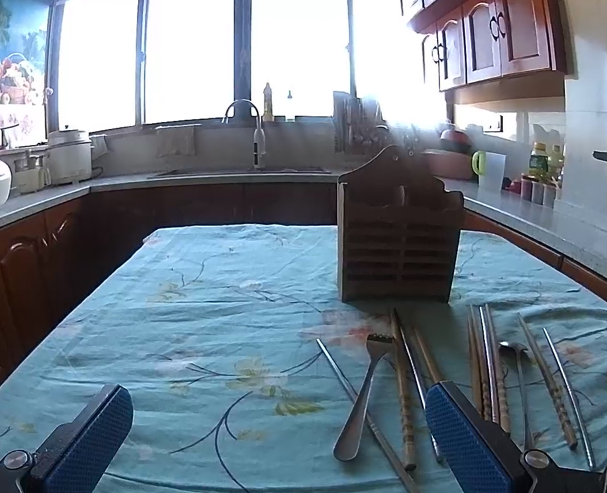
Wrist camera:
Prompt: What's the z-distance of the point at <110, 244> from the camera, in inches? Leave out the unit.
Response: 55.2

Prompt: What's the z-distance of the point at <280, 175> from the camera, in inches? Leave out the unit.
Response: 54.9

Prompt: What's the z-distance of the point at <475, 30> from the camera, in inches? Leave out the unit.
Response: 44.5

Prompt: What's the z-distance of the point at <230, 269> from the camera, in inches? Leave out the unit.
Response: 20.1

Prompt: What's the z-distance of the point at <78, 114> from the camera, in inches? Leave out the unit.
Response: 63.9

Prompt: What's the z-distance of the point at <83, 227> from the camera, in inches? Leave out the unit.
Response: 51.8

